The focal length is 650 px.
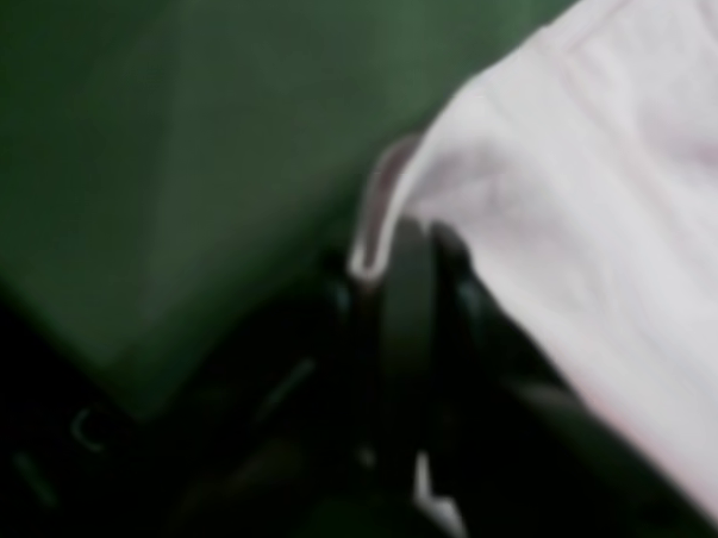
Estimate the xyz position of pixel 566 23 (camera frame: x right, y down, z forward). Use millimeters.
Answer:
(70, -83, 221)

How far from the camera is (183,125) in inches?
7.69

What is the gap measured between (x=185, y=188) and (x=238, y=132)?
0.077ft

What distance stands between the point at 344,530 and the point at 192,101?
0.135 m

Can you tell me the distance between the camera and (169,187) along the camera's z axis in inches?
7.57

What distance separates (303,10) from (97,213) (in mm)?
88

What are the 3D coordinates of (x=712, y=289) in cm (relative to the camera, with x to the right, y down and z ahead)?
(12.0, 0.7, 21.5)

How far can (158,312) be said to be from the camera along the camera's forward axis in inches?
7.37

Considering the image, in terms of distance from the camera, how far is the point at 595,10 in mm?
224

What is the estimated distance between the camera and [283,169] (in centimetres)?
19.9

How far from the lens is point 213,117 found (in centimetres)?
19.7

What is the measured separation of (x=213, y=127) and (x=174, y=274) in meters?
0.045

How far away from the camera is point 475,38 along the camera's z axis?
0.707 feet

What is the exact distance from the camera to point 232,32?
0.661 ft

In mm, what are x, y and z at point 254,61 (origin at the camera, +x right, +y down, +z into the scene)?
(-32, -63, 202)

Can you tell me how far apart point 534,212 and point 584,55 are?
62mm

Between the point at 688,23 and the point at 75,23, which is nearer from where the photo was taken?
the point at 75,23

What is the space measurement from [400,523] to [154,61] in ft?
0.509

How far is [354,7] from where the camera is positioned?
20.9 cm

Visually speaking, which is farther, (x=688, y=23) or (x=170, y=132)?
(x=688, y=23)
